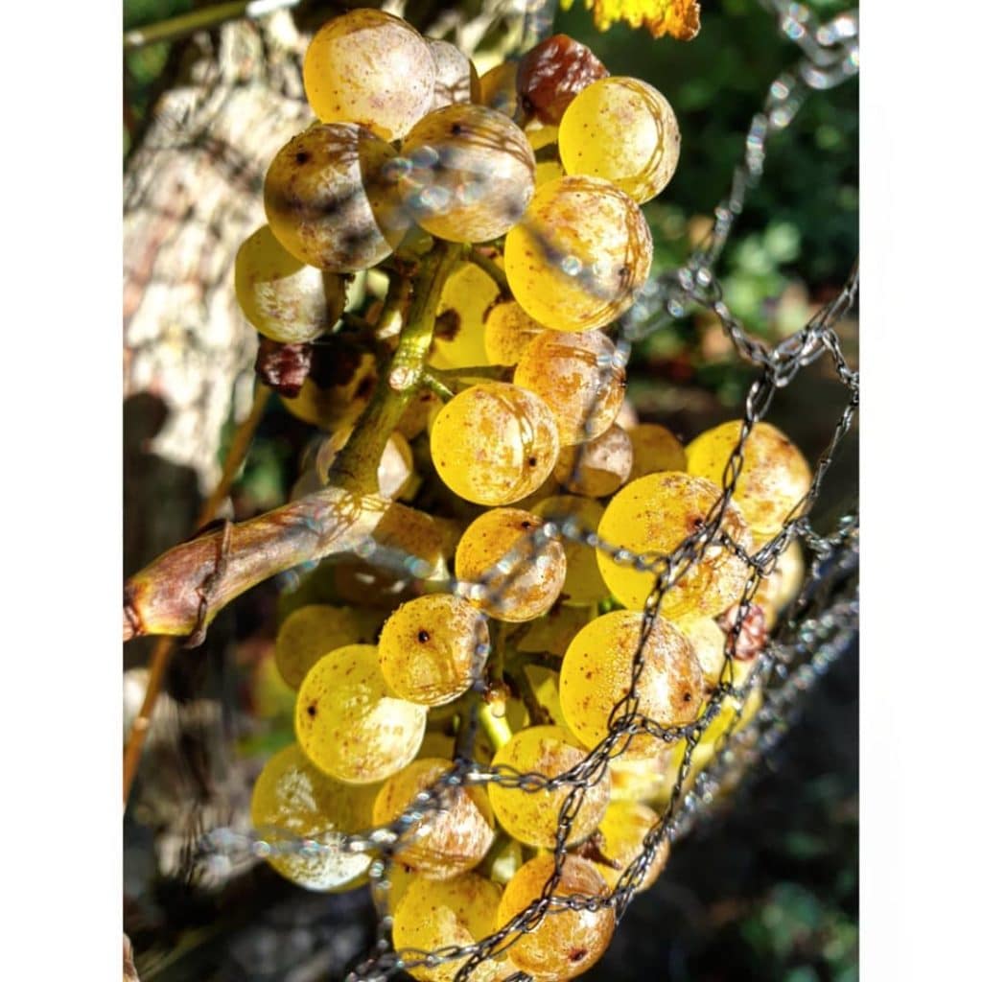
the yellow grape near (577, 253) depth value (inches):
5.4
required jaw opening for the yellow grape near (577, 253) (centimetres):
1.4
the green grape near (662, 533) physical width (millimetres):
15
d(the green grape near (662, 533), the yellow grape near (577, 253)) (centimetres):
2.8
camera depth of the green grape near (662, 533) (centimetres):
14.3
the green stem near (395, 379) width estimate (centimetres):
0.4
